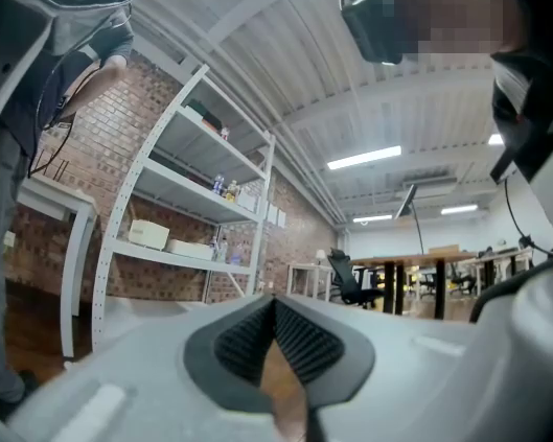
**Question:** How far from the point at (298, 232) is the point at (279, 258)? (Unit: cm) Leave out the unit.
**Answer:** 80

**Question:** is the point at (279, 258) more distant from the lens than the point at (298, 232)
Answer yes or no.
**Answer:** No.

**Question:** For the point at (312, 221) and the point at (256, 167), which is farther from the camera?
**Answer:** point at (312, 221)

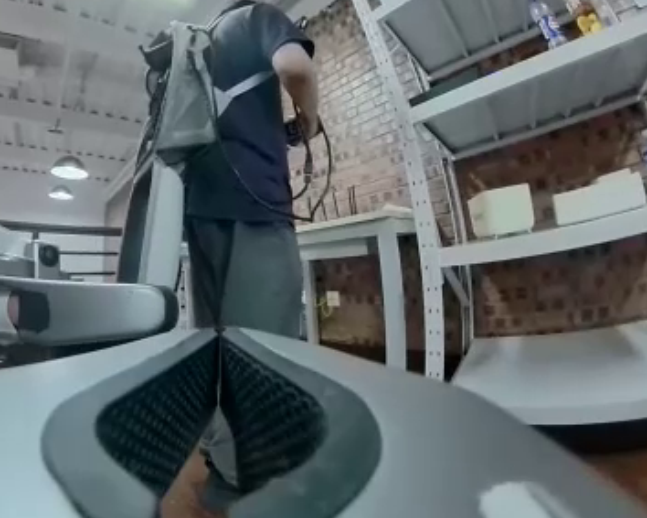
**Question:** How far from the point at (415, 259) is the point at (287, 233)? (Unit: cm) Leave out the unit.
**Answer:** 96

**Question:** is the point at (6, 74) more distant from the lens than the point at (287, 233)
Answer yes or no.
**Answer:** Yes.

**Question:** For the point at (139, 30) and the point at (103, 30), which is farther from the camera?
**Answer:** point at (139, 30)

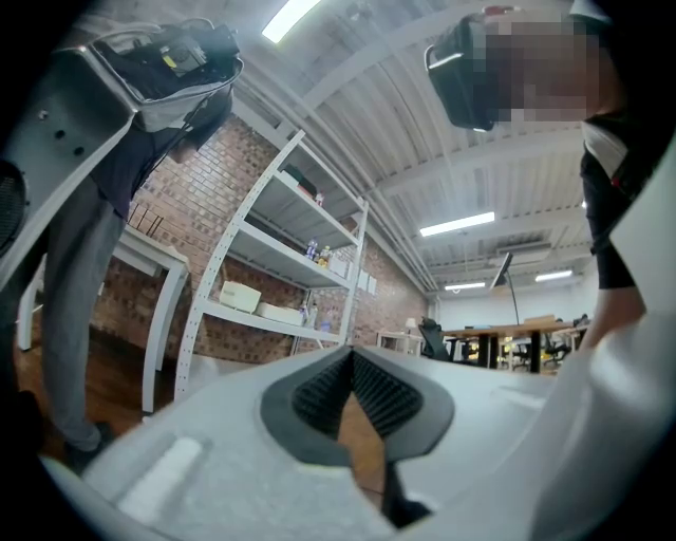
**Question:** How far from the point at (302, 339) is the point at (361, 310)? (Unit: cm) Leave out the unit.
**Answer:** 104

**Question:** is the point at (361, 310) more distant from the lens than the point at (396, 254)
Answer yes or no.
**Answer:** No.

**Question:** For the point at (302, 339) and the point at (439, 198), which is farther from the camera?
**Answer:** point at (439, 198)

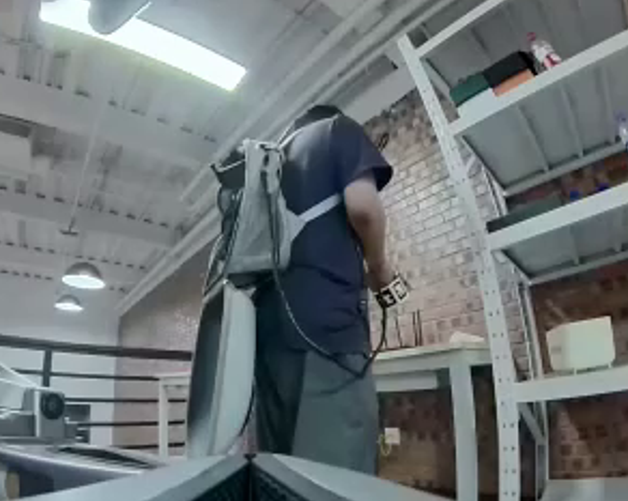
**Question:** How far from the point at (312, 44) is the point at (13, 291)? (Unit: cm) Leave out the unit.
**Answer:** 534

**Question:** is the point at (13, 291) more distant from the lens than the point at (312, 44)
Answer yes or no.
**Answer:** Yes.

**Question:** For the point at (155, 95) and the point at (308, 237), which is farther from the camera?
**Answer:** point at (155, 95)

